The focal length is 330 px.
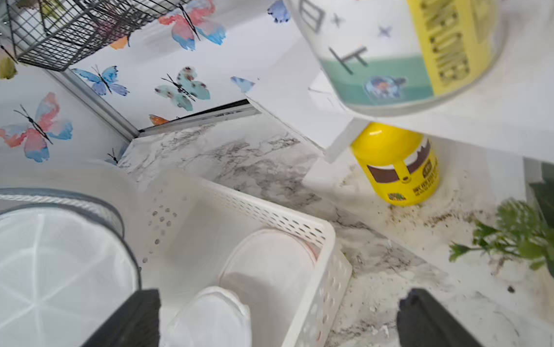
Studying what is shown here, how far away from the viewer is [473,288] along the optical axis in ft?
1.01

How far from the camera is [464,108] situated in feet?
0.43

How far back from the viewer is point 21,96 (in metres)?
0.71

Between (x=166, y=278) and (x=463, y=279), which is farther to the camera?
(x=166, y=278)

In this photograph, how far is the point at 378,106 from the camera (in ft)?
0.50

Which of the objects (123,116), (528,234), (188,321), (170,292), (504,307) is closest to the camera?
(528,234)

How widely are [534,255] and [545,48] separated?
0.376ft

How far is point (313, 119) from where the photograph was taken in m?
0.28

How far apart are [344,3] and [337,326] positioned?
1.028 feet

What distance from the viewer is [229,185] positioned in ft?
1.82

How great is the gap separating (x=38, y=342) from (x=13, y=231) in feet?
0.29

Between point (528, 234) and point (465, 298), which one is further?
point (465, 298)

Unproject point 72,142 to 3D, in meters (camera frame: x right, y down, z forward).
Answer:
(-0.506, -0.075, 0.796)

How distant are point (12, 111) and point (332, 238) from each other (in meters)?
0.77

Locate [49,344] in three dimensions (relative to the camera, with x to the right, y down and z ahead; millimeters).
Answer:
(-188, 128, 287)

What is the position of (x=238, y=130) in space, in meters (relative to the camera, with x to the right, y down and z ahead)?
(-0.075, -0.081, 0.627)

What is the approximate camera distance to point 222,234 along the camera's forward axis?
0.49 meters

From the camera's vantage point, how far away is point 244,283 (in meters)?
0.42

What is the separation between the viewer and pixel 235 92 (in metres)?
0.68

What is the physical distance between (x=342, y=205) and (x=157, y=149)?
50.5 cm

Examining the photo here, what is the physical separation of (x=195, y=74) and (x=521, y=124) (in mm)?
637

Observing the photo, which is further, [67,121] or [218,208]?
[67,121]

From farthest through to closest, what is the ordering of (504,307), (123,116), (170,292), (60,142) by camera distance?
(123,116)
(60,142)
(170,292)
(504,307)
